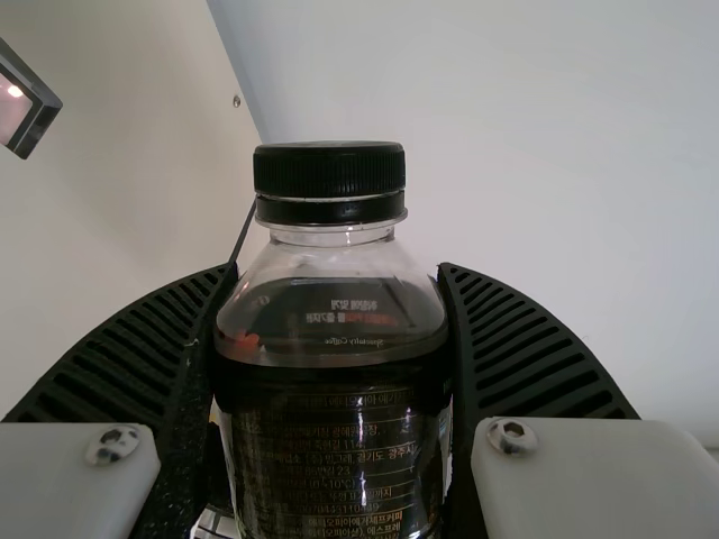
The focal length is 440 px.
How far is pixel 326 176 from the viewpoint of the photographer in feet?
0.314

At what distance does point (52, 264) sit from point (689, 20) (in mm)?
609

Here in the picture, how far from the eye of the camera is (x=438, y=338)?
0.098 meters

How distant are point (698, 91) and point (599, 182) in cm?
15.0

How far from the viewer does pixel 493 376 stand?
0.084 metres

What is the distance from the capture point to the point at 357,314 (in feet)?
0.307

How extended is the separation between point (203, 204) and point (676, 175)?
0.609 metres

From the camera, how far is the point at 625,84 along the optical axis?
478 millimetres

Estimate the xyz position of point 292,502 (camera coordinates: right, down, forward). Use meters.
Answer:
(-0.014, 0.051, 0.093)

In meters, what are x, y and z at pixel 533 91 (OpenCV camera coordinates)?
(0.203, -0.200, 0.509)

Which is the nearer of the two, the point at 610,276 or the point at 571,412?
the point at 571,412

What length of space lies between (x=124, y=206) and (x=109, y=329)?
37.1cm

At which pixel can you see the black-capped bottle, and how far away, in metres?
[333, 392], 0.087 metres

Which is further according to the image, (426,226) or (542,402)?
(426,226)

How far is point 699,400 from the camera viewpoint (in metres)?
0.978

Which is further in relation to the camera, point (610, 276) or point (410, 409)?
point (610, 276)

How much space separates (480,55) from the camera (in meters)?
0.486

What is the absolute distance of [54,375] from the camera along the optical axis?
3.21 inches
